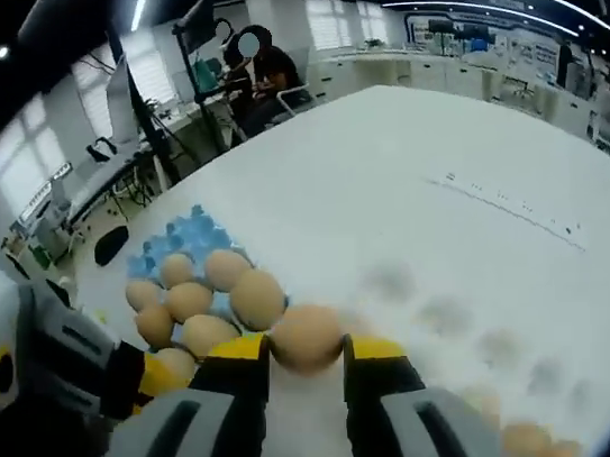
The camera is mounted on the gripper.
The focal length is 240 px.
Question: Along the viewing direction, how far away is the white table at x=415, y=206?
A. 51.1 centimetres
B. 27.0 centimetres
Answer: B.

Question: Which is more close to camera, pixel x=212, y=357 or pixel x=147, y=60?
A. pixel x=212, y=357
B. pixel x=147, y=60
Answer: A.

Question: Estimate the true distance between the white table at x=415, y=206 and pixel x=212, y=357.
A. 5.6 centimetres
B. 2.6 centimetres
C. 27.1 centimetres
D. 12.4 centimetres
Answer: C.

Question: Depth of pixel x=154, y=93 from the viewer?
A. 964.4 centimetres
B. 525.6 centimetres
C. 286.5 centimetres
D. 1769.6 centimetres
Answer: C.

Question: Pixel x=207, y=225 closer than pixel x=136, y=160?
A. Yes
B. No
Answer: A.

